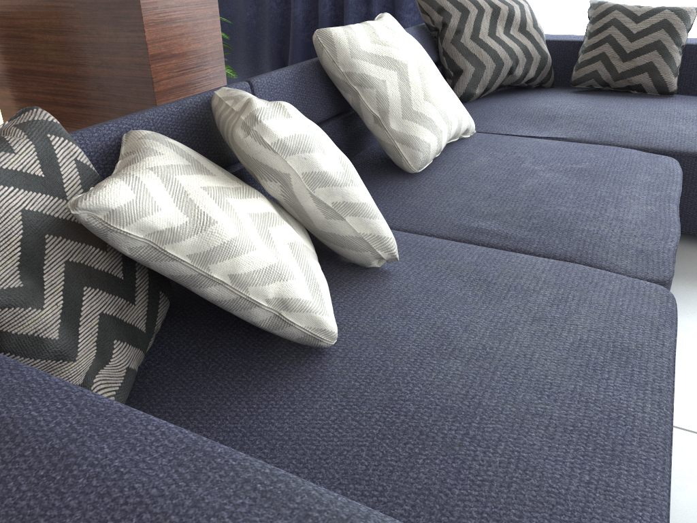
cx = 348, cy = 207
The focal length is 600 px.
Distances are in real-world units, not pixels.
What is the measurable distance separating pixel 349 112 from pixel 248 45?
2522mm

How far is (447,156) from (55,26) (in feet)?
6.01

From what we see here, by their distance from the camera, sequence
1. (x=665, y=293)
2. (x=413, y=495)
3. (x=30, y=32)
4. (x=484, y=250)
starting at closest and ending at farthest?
1. (x=413, y=495)
2. (x=665, y=293)
3. (x=484, y=250)
4. (x=30, y=32)

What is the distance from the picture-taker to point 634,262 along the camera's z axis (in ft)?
3.90

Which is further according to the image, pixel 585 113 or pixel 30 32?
pixel 30 32

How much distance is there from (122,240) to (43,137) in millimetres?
222

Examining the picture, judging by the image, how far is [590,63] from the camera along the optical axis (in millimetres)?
2429

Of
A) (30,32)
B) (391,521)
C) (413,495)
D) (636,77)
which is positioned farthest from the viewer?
(30,32)

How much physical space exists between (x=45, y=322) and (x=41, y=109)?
398 millimetres

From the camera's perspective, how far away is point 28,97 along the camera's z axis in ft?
9.15

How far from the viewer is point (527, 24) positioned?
249 centimetres

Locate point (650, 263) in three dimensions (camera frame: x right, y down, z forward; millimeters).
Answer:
(596, 109, 1187)

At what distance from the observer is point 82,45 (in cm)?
250

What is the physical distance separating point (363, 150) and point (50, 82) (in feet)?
5.37

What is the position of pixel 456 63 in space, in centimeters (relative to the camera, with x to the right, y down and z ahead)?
(42, -57, 236)

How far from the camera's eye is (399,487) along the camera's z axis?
672 mm

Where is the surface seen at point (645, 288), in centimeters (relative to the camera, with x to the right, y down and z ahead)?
(54, 15, 109)

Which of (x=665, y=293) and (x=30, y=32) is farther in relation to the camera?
(x=30, y=32)

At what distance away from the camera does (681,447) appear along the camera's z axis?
3.69ft

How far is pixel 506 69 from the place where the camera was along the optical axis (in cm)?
241

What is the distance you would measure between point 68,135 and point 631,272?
40.6 inches

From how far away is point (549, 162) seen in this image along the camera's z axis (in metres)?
1.67

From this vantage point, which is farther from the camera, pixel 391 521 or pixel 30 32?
pixel 30 32
